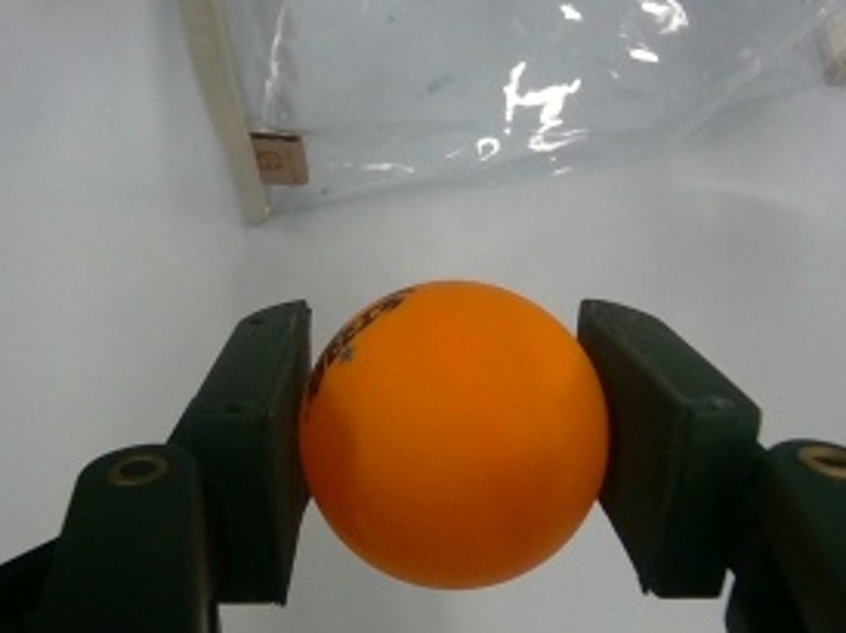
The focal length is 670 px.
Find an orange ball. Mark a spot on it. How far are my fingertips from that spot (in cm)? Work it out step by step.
Where the fingertips would meet: at (450, 409), depth ≈ 11.2 cm
Orange ball: at (455, 412), depth ≈ 8.6 cm
Forward = object depth - fingertip depth = 8.6 - 11.2 = -2.6 cm
Right of the fingertips ≈ -0.1 cm
Down from the fingertips ≈ -0.1 cm
Distance = √(forward² + right² + down²) = √((-2.6)² + (-0.1)² + (-0.1)²) = 2.6 cm
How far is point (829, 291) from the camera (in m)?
0.258
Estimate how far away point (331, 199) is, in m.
0.278
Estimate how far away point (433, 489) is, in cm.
8.6
